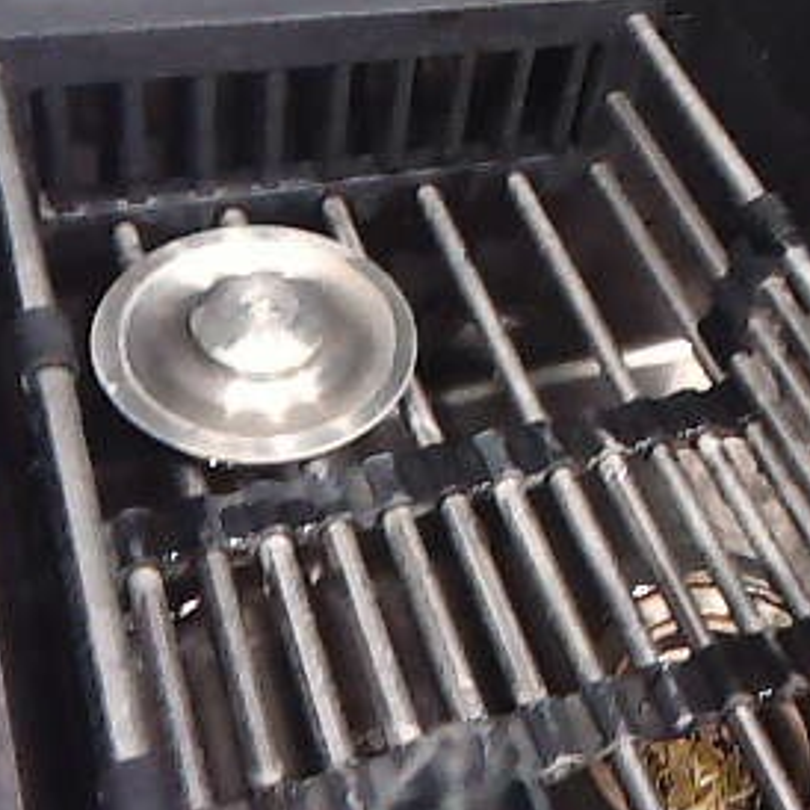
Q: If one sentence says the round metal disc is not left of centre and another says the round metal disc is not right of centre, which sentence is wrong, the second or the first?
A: the first
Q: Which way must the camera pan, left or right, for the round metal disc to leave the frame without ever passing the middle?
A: right
